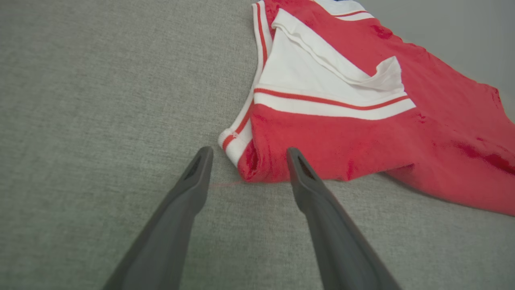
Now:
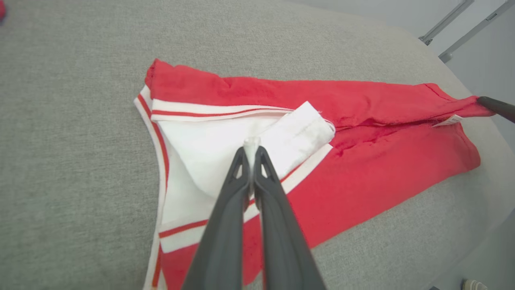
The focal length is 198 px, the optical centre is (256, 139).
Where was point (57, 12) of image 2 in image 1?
out of view
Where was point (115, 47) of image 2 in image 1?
[200, 37]
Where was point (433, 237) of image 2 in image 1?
out of view
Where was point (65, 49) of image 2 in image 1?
[145, 25]
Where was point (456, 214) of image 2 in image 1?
out of view
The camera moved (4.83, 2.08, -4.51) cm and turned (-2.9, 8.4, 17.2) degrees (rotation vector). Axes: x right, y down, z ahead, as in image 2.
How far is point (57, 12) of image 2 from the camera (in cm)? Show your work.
In image 1: out of view, so can't triangulate
Depth ≈ 19.5 cm
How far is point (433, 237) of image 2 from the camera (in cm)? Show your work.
In image 1: out of view, so can't triangulate
Depth ≈ 21.1 cm
